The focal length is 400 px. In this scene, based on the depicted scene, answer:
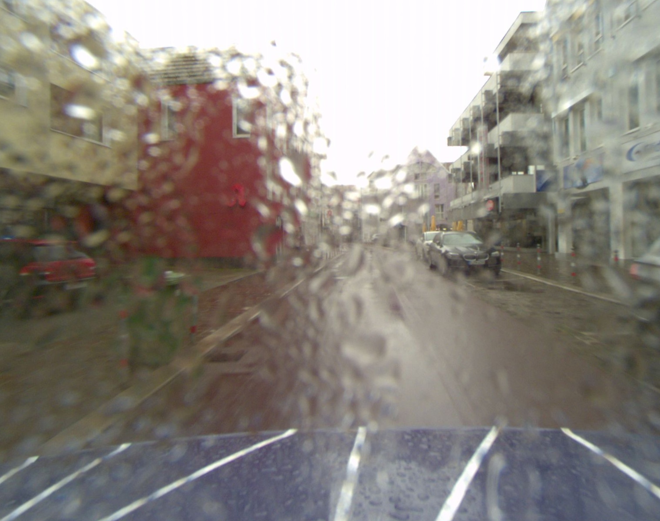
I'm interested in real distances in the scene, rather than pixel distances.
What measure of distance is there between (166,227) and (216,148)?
13.8 ft

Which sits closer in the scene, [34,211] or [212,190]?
[34,211]

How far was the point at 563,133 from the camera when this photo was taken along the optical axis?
16.4 m

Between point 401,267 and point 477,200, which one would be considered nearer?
point 401,267

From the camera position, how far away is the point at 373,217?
252 ft

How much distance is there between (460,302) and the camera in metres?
8.60

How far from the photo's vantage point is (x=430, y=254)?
16.2 meters

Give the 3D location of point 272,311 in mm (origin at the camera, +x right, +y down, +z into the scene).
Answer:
(-1200, 1098, 8909)

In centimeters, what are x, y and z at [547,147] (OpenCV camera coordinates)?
(1232, -635, 2084)

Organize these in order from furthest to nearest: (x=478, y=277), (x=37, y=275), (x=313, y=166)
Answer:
1. (x=313, y=166)
2. (x=478, y=277)
3. (x=37, y=275)

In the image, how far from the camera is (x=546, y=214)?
2310 centimetres

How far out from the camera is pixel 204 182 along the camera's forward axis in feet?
59.0

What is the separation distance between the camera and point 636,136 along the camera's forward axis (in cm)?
1129

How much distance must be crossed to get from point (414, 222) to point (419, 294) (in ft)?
154

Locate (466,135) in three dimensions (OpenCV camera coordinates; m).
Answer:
(11.97, -10.85, 32.63)

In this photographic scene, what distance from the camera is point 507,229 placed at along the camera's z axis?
89.3ft

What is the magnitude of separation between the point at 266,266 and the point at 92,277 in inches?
356

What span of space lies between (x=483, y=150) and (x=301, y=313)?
69.5ft

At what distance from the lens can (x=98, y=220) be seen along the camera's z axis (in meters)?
18.7

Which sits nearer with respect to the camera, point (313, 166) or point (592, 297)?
point (592, 297)

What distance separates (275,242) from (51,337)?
12496 millimetres

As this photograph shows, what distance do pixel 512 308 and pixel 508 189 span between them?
1676 cm

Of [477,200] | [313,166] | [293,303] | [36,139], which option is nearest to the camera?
[293,303]
